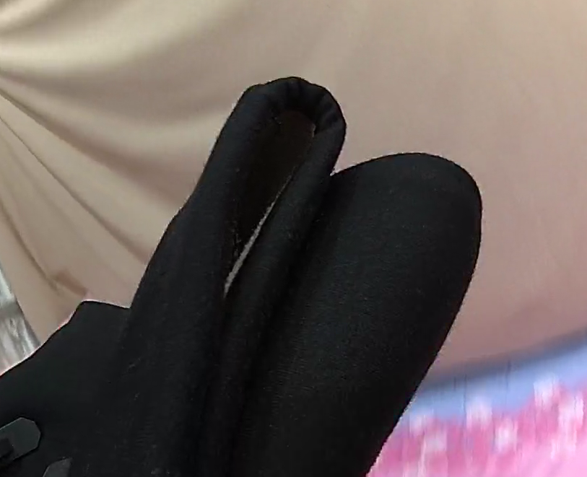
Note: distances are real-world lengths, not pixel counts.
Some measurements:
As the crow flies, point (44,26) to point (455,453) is 85 cm.
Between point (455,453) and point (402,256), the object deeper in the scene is point (455,453).
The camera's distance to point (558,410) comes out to 43 cm.
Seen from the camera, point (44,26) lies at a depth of 59 cm.
